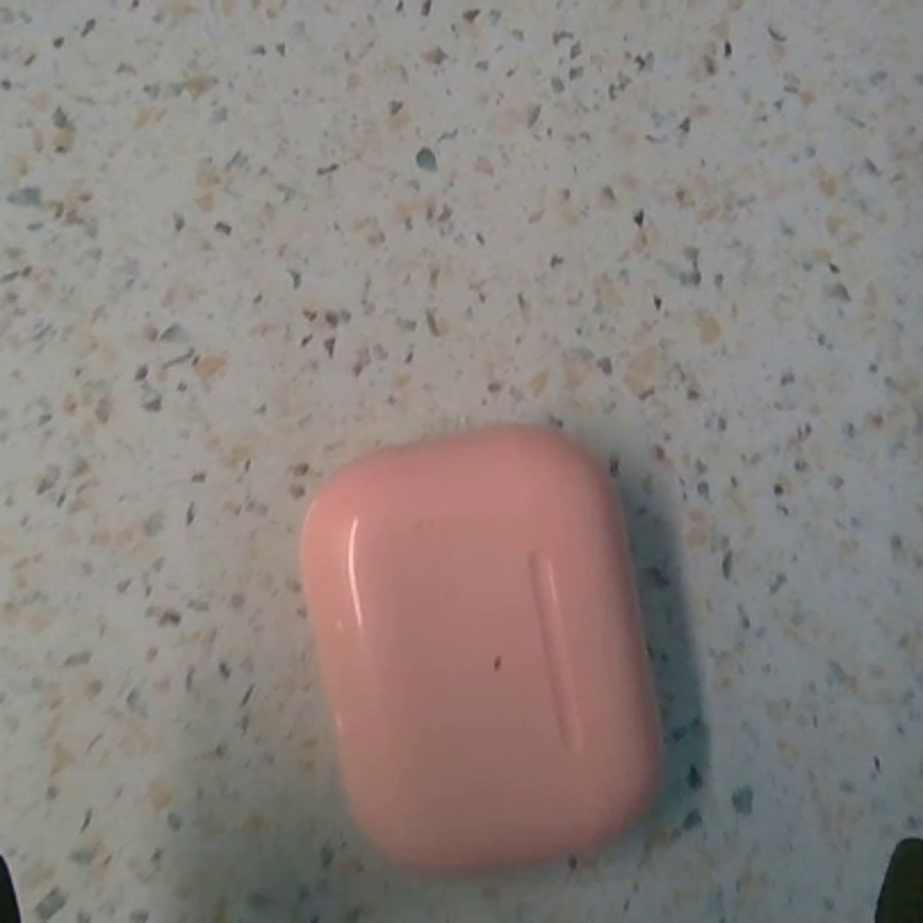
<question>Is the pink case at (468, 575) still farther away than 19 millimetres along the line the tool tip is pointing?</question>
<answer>Yes</answer>
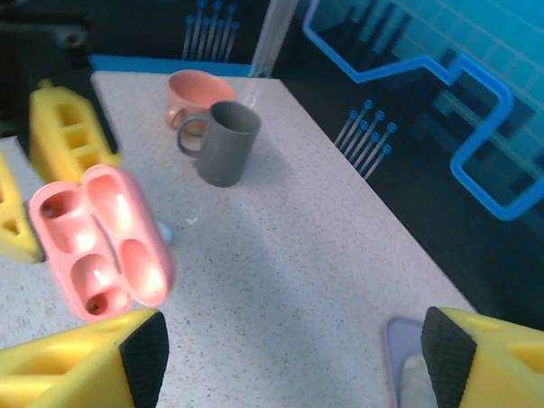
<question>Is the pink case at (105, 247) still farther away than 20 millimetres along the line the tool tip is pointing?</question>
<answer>Yes</answer>
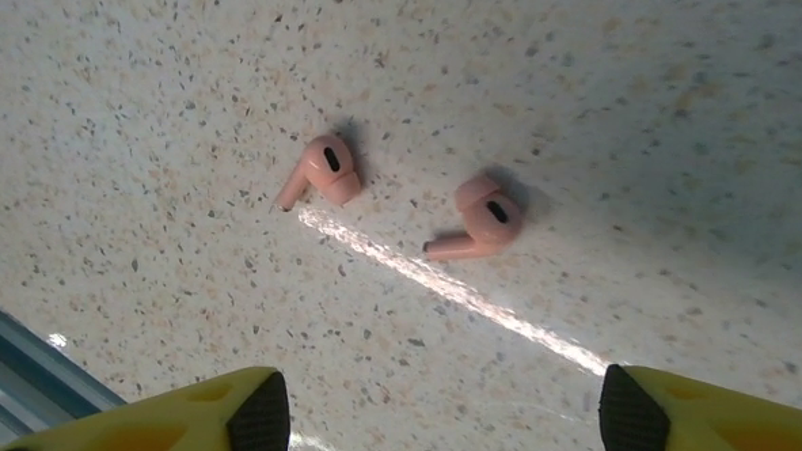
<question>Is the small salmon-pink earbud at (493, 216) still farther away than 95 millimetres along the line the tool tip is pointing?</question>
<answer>No</answer>
